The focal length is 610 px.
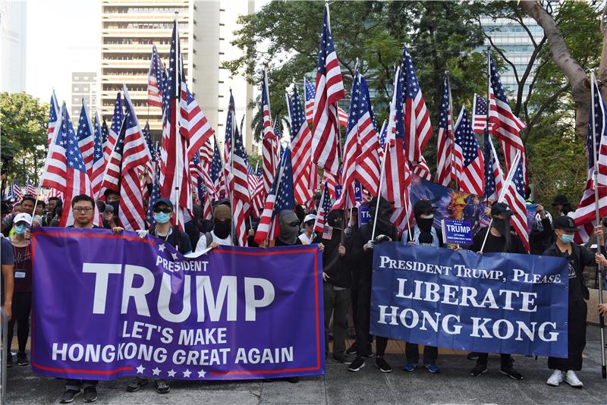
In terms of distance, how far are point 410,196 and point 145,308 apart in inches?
179

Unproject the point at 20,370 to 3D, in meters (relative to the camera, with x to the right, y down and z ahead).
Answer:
(-3.31, 1.97, 7.18)

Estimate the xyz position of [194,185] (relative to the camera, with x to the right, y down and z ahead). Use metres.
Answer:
(-2.58, -0.40, 14.57)

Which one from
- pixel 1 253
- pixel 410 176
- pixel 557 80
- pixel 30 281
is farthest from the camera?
pixel 557 80

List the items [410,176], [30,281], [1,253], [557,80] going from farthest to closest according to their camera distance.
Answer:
[557,80], [410,176], [30,281], [1,253]

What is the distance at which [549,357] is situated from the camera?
715 centimetres

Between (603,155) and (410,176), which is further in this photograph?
(410,176)

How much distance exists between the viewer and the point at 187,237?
711cm

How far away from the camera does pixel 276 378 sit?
6922 mm

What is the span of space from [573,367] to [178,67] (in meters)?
5.73

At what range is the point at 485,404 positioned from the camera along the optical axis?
6.29 metres

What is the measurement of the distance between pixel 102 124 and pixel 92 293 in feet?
23.8

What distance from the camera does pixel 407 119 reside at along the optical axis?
402 inches

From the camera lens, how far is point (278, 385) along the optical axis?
6793 millimetres

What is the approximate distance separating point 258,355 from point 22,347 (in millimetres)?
2982

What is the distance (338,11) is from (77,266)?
21.3 m

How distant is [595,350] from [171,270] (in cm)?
624

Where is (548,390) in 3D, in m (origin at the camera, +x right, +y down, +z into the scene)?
(2.72, 2.09, 6.82)

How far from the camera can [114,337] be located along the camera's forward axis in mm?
6336

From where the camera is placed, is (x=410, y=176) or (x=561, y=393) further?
(x=410, y=176)

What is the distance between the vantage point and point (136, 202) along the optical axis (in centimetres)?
867

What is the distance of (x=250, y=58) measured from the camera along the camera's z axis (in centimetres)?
2886

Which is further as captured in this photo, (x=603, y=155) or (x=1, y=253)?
(x=603, y=155)
